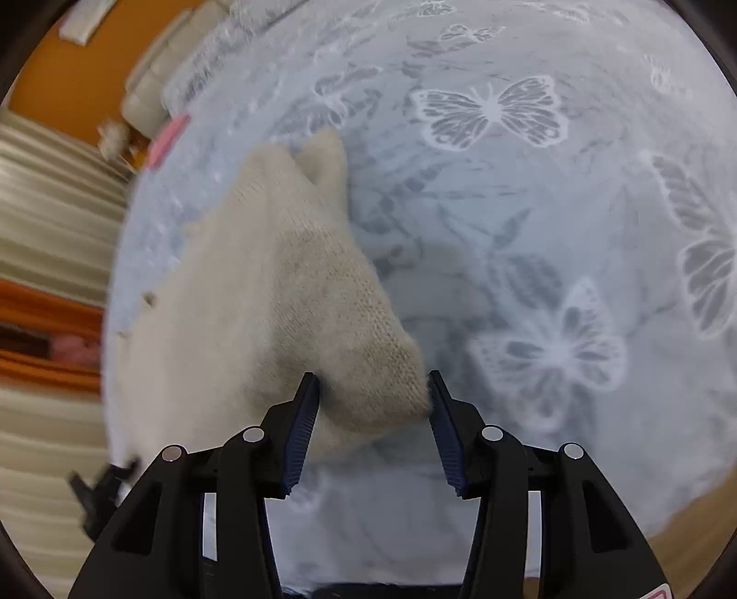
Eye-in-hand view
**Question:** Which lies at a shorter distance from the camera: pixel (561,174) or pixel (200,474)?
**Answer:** pixel (200,474)

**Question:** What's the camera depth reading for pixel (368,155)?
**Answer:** about 7.3 inches

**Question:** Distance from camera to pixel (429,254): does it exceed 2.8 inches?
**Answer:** yes

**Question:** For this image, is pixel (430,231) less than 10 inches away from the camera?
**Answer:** yes

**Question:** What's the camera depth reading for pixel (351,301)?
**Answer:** about 4.8 inches

